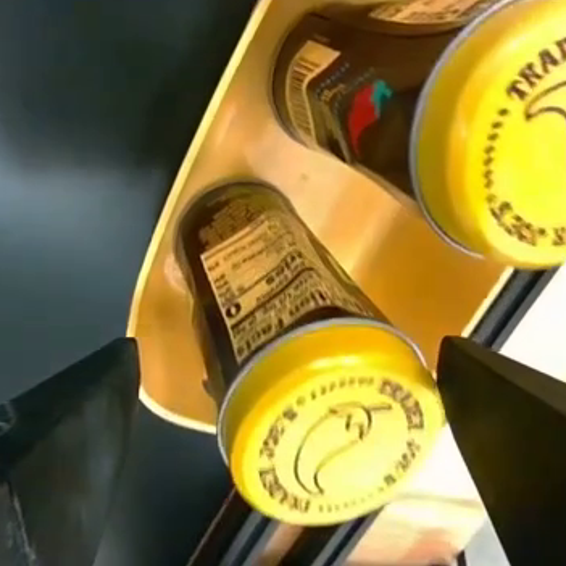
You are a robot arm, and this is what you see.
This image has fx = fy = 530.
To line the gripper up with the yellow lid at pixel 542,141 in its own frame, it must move 4.6cm up.
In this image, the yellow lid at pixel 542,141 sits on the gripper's right.
